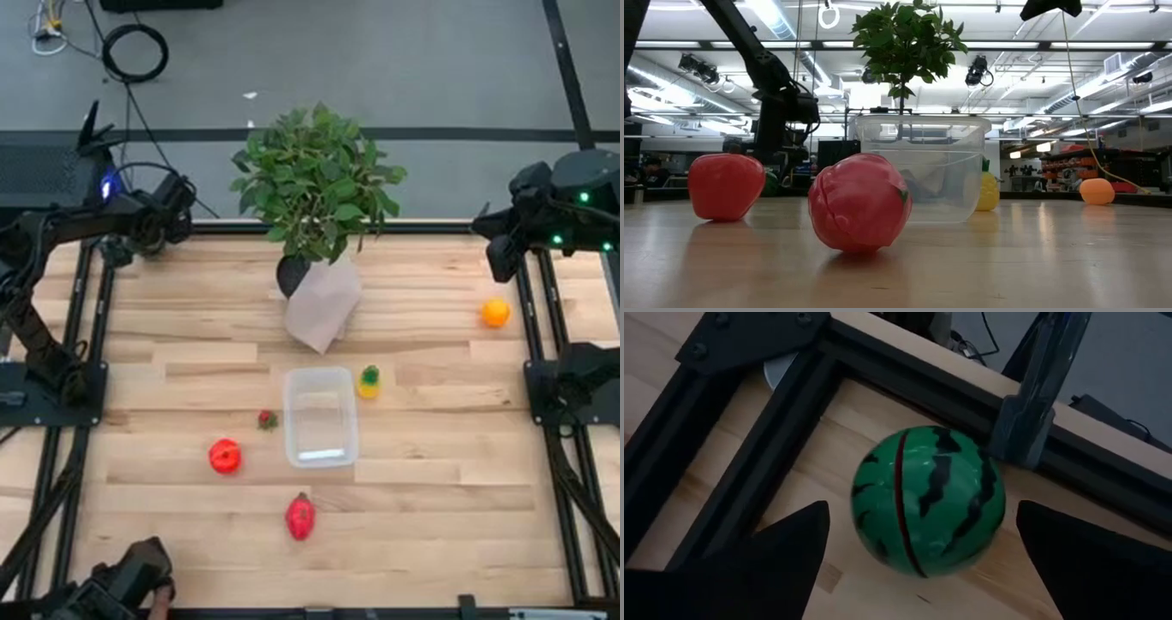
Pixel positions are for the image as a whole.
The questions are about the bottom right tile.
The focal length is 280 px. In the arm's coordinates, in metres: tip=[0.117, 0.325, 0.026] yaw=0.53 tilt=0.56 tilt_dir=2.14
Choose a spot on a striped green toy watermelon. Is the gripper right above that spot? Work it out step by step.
Striped green toy watermelon: pixel (926, 502)
Spot straight below the gripper: (925, 516)
Error right in the image: about -0.001 m
Error up in the image: about 0.005 m
Image right, in the arm's axes = (cos(yaw), sin(yaw)) = (cos(0.53), sin(0.53)) = (0.863, 0.506)
Image up, in the arm's axes = (-sin(yaw), cos(yaw)) = (-0.506, 0.863)
Move = error right * image right + error up * image up = -0.001 * (0.863, 0.506) + 0.005 * (-0.506, 0.863) = (-0.003, 0.004) m
Target = tip + move = (0.117, 0.325) + (-0.003, 0.004) = (0.114, 0.329) m
Length of the move = sqrt((-0.003)^2 + 0.004^2) = 0.005 m
Lined up (within 0.02 m)? 0.005 < 0.02, so yes
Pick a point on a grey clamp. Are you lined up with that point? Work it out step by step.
Grey clamp: pixel (1027, 414)
Spot straight below the gripper: (925, 516)
Error right in the image: about 0.046 m
Error up in the image: about 0.045 m
Image right, in the arm's axes = (cos(yaw), sin(yaw)) = (cos(0.53), sin(0.53)) = (0.863, 0.506)
Image up, in the arm's axes = (-sin(yaw), cos(yaw)) = (-0.506, 0.863)
Move = error right * image right + error up * image up = 0.046 * (0.863, 0.506) + 0.045 * (-0.506, 0.863) = (0.017, 0.062) m
Target = tip + move = (0.117, 0.325) + (0.017, 0.062) = (0.134, 0.387) m
Length of the move = sqrt(0.017^2 + 0.062^2) = 0.064 m
Lined up (within 0.02 m)? 0.064 >= 0.02, so no
